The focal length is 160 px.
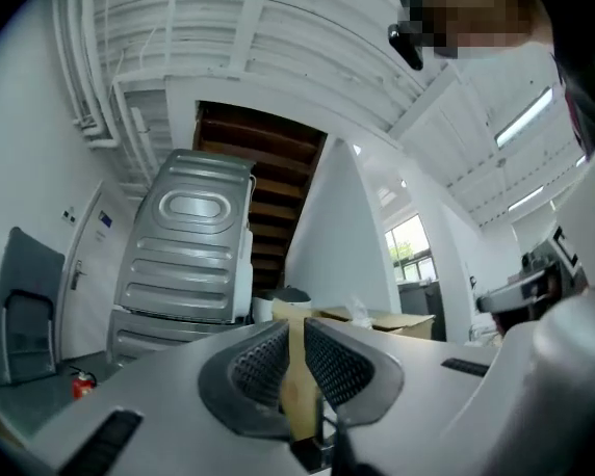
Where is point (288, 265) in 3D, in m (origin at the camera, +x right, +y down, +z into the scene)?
(-0.140, 0.441, 2.472)

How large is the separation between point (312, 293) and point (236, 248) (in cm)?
121.6

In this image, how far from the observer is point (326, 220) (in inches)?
63.23

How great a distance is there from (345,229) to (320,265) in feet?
1.583

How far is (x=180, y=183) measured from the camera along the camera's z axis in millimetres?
626

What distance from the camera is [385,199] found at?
332.5cm

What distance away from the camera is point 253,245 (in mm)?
2040

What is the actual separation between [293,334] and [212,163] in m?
0.894

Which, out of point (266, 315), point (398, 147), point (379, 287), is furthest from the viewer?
point (398, 147)

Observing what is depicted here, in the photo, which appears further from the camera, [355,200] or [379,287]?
[355,200]

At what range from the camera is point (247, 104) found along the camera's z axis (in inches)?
41.06

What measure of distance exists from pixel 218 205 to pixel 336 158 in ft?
4.485

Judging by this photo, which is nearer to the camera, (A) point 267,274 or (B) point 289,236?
(B) point 289,236

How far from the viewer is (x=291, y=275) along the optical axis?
229.8 centimetres

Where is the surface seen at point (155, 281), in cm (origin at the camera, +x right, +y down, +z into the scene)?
(-52.2, 15.4, 44.3)

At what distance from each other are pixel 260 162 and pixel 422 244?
531.9 centimetres

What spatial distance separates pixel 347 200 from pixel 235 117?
1308 mm

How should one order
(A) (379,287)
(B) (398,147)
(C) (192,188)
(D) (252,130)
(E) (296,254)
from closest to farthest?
(C) (192,188) → (A) (379,287) → (D) (252,130) → (B) (398,147) → (E) (296,254)

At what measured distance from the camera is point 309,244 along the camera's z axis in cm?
189.5

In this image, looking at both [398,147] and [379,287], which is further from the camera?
[398,147]

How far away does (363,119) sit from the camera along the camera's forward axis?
1.311 metres

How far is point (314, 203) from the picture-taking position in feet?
6.274

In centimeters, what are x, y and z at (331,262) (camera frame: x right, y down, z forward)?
(31.0, 22.3, 141.0)
